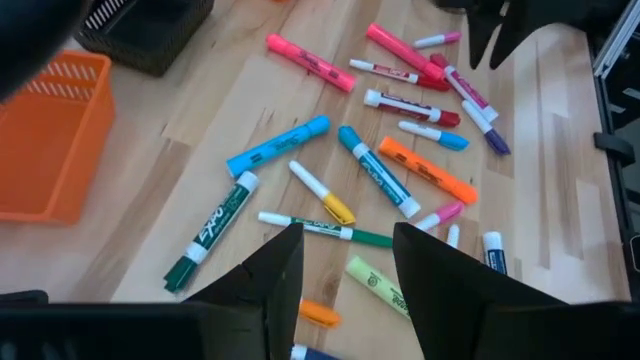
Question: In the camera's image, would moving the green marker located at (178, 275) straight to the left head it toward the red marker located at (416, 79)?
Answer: no

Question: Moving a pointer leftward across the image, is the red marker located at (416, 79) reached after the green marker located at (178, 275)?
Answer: no

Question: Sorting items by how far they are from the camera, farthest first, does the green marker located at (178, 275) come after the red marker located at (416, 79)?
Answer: yes

